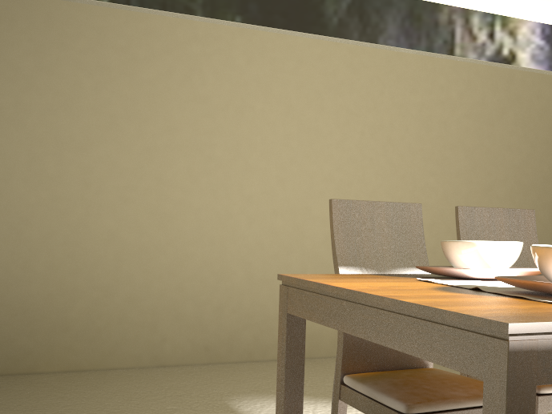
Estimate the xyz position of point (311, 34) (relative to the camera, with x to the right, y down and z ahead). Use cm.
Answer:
(25, -121, 501)

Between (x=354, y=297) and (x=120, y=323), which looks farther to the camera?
(x=120, y=323)

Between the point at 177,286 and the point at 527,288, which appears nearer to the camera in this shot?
the point at 527,288

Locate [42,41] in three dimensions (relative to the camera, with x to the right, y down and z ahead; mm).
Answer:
(-1353, -964, 4295)

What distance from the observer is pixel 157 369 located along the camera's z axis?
14.6ft

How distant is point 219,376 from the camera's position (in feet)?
14.0

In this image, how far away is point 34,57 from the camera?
4.28 metres

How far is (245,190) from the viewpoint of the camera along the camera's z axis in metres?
4.72

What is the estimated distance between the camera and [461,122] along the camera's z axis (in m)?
5.34

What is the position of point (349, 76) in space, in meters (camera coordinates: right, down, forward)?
(0.52, -0.92, 5.00)

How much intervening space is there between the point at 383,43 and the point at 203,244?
201 cm

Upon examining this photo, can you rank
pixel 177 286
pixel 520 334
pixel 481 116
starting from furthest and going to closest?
pixel 481 116 > pixel 177 286 > pixel 520 334

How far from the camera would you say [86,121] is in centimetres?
438

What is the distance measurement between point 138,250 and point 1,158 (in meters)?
0.94

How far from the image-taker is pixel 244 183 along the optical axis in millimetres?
4723

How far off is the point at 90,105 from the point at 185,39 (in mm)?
735

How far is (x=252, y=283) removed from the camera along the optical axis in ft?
15.5

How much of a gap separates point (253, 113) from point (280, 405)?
3.03 metres

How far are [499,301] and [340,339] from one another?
0.86m

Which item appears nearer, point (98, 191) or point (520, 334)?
point (520, 334)

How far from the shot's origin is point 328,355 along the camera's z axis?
4925mm

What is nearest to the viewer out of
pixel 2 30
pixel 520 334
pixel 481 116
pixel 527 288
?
pixel 520 334

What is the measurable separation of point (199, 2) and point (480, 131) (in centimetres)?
229
